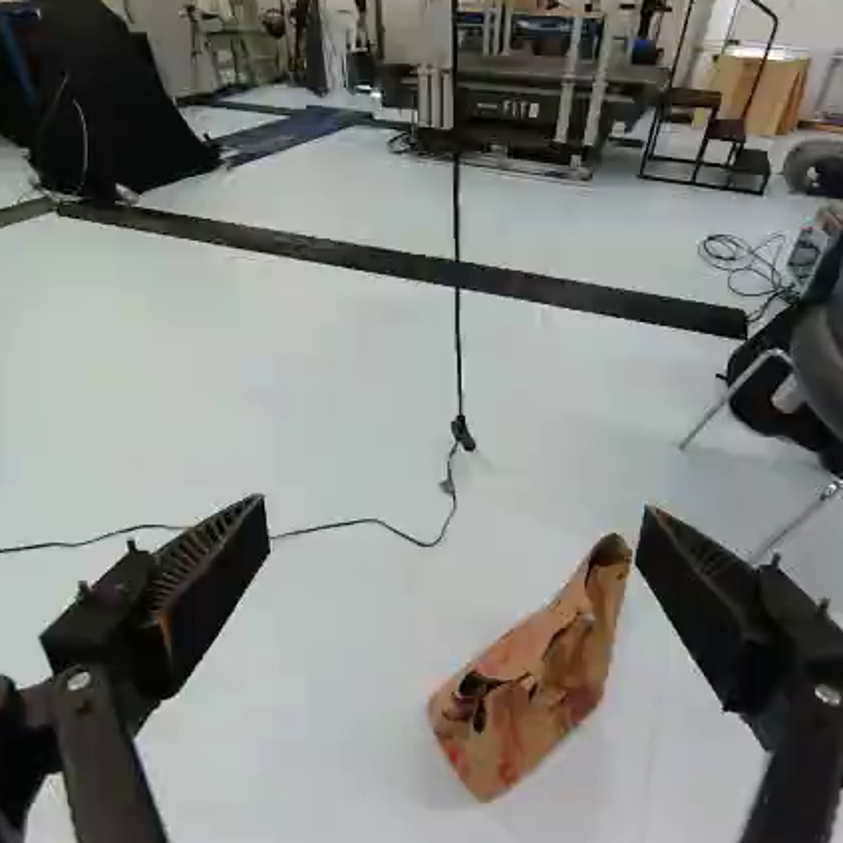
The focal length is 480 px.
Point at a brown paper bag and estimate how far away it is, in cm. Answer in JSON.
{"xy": [505, 708], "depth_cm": 70.7}
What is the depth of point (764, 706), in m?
0.11
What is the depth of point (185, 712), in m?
0.85
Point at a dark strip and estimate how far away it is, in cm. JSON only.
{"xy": [607, 301], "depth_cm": 211.5}
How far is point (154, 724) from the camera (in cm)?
83.7
